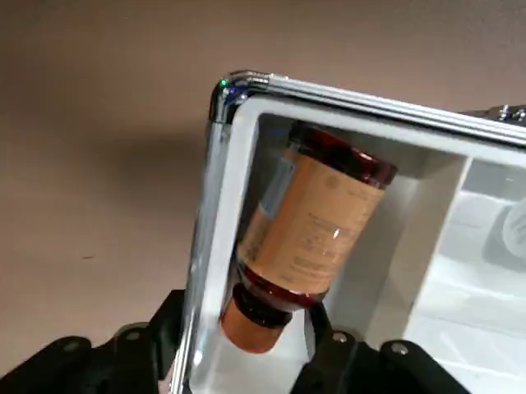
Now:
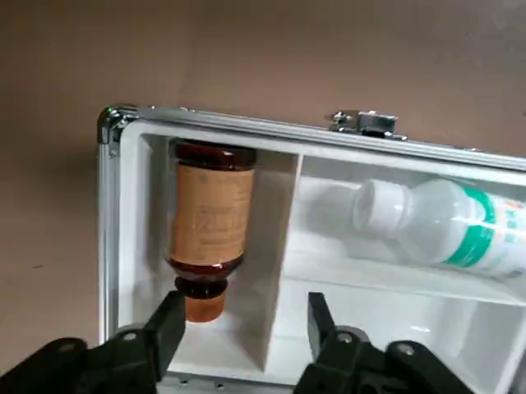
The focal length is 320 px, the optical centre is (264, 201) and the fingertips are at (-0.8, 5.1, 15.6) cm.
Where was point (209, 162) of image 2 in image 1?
[345, 164]
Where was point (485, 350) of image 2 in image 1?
out of view
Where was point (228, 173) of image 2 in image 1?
[362, 185]
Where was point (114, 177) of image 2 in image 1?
[222, 167]
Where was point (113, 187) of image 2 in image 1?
[219, 179]
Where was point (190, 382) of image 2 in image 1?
out of view
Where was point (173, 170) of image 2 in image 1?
[291, 159]
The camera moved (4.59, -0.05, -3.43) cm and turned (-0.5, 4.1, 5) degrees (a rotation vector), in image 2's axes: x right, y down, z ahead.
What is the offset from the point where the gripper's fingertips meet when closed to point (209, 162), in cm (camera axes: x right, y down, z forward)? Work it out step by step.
In image 1: (345, 164)
Lens distortion: small
Corrected for the turn = (345, 164) rotated by (0.5, -4.1, -5) degrees = (318, 156)
Disparity in x = 318 - 209 = 109 px
Pixels from centre = 318 - 264 = 54 px
Depth = (focal length × move right - pixels from centre × move ahead) / disparity = (320 × 4.59 - 54 × (-3.43)) / 109 = (1468.8 - (-185.22)) / 109 = 1654.02 / 109 = 15.2 cm
Right of the camera = (x - centre x) × depth / focal length = (209 - 264) × 15.2 / 320 = -2.6 cm
Down from the camera = (y - centre y) × depth / focal length = (162 - 201) × 15.2 / 320 = -1.9 cm
Offset = (right, down, depth) - fingertips = (-2.6, -1.9, 15.2) - (-0.8, 5.1, 15.6) = (-1.8, -7.0, -0.4) cm
Would the fingertips close on that exact spot? no
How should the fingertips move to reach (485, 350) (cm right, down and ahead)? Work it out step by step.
In image 1: out of view, so can't triangulate
Depth by eye ≈ 19.9 cm
Right of the camera ≈ 13.9 cm
Down from the camera ≈ 9.4 cm
Offset = (right, down, depth) - fingertips = (13.9, 9.4, 19.9) - (-0.8, 5.1, 15.6) = (14.7, 4.3, 4.3) cm
Would the fingertips close on that exact spot? no
